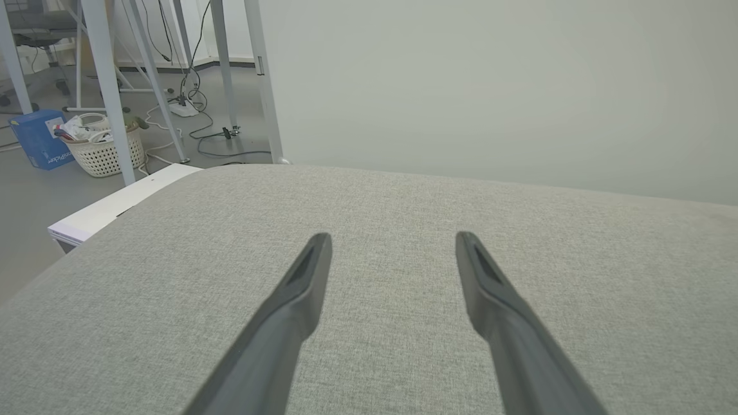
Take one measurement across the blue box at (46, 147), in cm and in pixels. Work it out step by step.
Real size ≈ 21.0 cm
Endpoints: (33, 112), (54, 167)
Size in pixels = √((54 − 33)² + (167 − 112)²) = 59 px
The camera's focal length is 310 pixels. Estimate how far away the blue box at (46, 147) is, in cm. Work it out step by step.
Distance = focal length × real size / size in pixels = 310 × 21.0 / 59 = 110.3 cm
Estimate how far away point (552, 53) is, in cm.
49.7
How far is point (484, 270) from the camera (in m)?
0.085
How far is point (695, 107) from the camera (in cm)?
49.8
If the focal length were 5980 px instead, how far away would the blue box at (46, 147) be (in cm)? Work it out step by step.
Distance = focal length × real size / size in pixels = 5980 × 21.0 / 59 = 2128.5 cm
